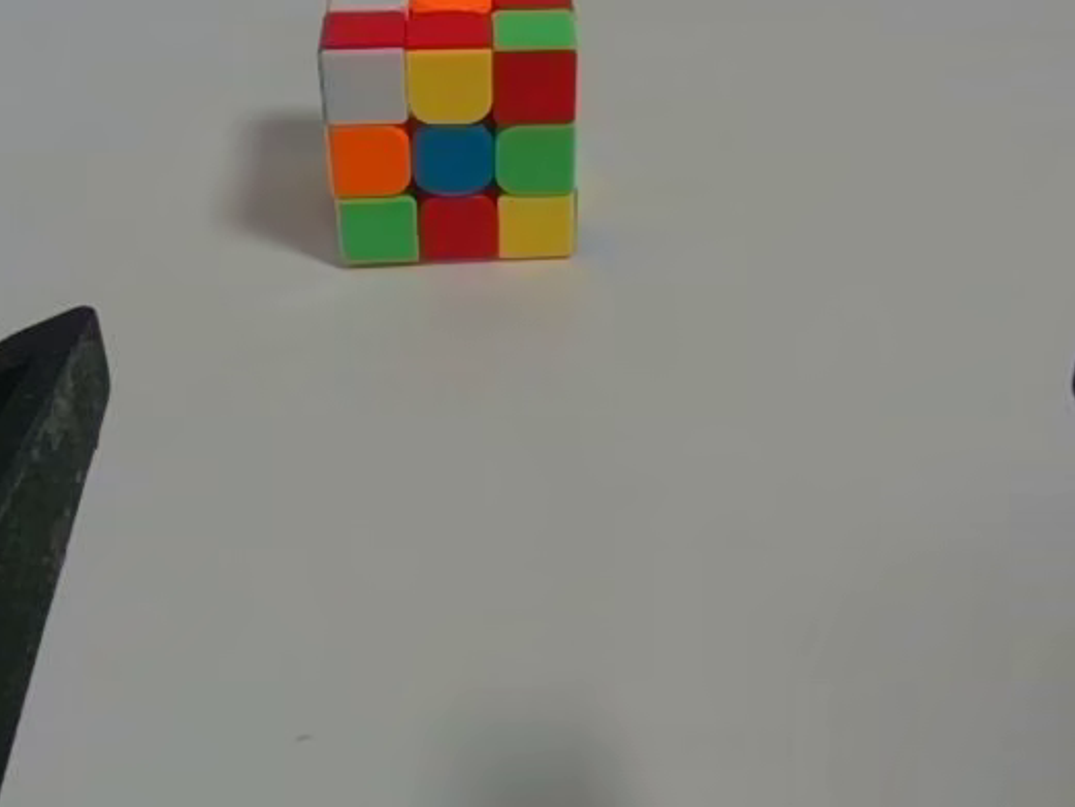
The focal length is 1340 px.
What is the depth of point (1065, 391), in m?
0.275
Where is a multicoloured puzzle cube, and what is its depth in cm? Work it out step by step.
Location: (450, 13)
Edge pixels: (324, 107), (573, 97)
Apparent size = sqrt((573 - 324)^2 + (107 - 97)^2) = 249 px
Physical size: about 5.4 cm
Depth = focal length * physical size / apparent size = 1340 * 5.4 / 249 = 29.1 cm
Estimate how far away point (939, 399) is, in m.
0.276
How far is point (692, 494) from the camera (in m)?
0.256
